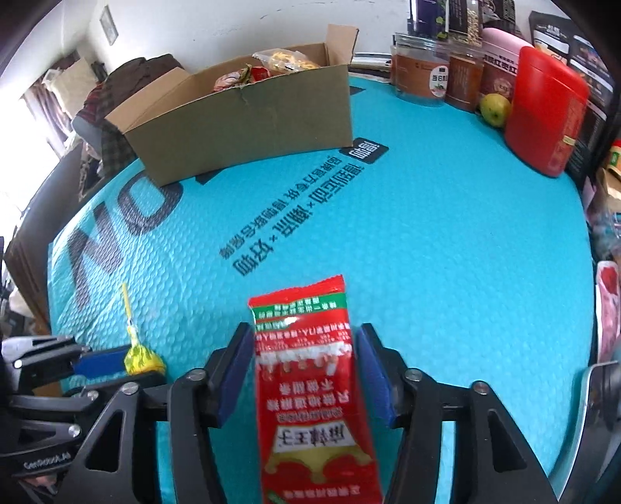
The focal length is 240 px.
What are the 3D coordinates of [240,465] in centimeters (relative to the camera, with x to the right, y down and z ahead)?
(-3.7, 11.1, 9.3)

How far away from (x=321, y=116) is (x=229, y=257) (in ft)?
0.474

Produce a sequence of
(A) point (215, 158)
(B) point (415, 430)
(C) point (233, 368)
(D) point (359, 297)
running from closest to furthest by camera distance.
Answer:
(B) point (415, 430)
(C) point (233, 368)
(D) point (359, 297)
(A) point (215, 158)

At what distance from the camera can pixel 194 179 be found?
0.759 ft

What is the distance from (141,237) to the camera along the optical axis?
200 millimetres

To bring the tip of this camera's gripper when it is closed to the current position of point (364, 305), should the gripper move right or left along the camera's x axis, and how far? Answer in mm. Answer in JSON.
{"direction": "right", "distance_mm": 32}

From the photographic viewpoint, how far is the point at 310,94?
16.2cm

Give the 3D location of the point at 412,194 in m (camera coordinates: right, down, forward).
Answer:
(0.084, -0.056, 0.171)

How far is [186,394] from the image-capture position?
6.3 centimetres

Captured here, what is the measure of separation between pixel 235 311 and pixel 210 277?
1.40 inches

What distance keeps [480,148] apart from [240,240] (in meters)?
0.276

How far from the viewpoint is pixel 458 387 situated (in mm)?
69

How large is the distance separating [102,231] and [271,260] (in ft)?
0.836

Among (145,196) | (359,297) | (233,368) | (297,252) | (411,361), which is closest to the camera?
(233,368)

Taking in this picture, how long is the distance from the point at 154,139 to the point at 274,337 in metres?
0.222

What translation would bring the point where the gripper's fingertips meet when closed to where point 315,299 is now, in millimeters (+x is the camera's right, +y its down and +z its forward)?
(4, -17, 3)

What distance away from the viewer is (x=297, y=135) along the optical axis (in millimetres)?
200

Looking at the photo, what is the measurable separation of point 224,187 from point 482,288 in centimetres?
22.9

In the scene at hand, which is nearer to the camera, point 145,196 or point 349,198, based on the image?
point 349,198

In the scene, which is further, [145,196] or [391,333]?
[145,196]

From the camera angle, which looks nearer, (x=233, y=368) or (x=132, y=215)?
(x=233, y=368)

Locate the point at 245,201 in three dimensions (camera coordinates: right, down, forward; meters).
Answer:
(-0.052, -0.054, 0.195)

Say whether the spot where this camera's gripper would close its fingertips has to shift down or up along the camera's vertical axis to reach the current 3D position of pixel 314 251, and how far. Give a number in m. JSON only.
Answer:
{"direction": "up", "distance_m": 0.045}

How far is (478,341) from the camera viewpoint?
0.351 ft

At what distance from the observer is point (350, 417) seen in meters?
0.094

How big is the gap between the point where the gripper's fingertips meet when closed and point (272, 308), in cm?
2.4

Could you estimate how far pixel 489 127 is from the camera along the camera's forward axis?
224 mm
